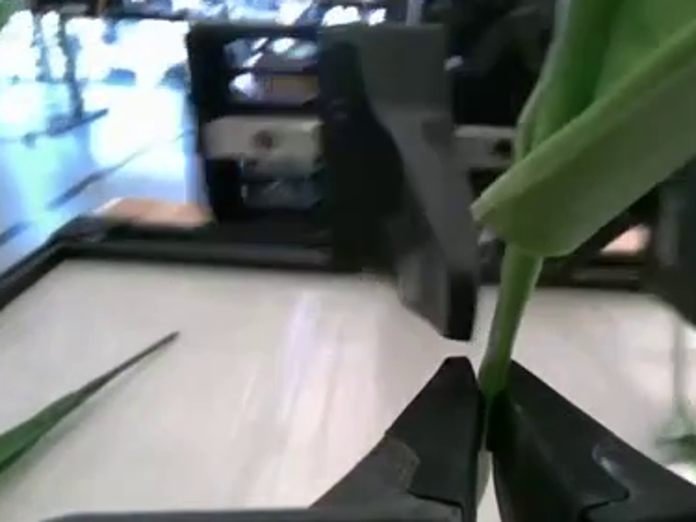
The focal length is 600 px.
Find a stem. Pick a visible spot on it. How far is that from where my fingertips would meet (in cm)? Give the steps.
Where the fingertips would meet: pixel (482, 389), depth ≈ 11.0 cm
Stem: pixel (522, 262), depth ≈ 9.0 cm
Forward = object depth - fingertip depth = 9.0 - 11.0 = -2.0 cm
Right of the fingertips ≈ 0.4 cm
Down from the fingertips ≈ -2.2 cm
Total distance = sqrt(forward^2 + right^2 + down^2) = sqrt((-2.0)^2 + 0.4^2 + (-2.2)^2) = 3.0 cm
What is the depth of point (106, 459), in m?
0.382
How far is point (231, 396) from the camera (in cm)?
44.8
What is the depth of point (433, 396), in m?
0.089
